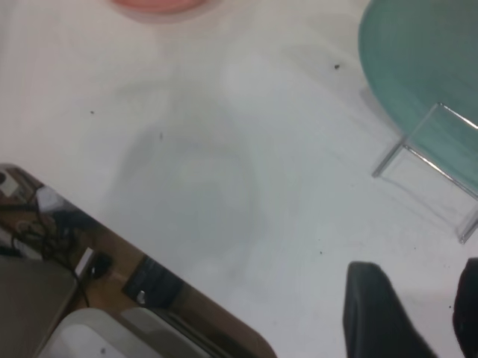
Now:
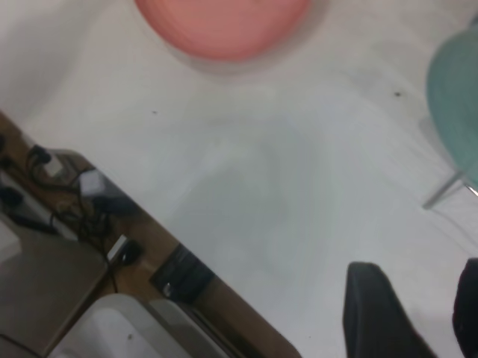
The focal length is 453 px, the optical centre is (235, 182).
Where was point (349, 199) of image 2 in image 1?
[300, 178]
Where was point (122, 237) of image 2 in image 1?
[89, 250]
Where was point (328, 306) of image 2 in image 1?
[292, 287]
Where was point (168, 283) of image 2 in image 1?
[141, 291]
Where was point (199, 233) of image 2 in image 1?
[153, 232]
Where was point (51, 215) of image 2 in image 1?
[12, 236]
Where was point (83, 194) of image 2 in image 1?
[42, 210]
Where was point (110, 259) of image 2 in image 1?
[78, 274]
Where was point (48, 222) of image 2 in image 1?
[9, 245]
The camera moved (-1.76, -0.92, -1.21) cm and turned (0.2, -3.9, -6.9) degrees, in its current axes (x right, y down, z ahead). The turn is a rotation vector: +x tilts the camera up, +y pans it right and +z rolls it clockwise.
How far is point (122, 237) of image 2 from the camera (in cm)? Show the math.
Same point in image 1: (89, 250)
Lens distortion: small
With the camera's turn undone = (89, 250) rotated by (-0.2, 3.9, 6.9) degrees = (115, 234)
Disparity in x = 115 - 122 = -7 px, too small to triangulate
Depth ~ 143.2 cm
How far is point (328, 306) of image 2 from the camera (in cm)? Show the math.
Same point in image 1: (292, 287)
Lens distortion: small
With the camera's turn undone = (292, 287) rotated by (-0.2, 3.9, 6.9) degrees = (310, 298)
Disparity in x = 310 - 328 = -18 px
Pixels from centre = 310 - 235 = 75 px
Depth = (focal length * move right - pixels from centre * move ahead) / disparity = (453 * (-1.76) - 75 * (-1.21)) / (-18) = (-797.28 - (-90.75)) / (-18) = -706.53 / (-18) = 39.3 cm
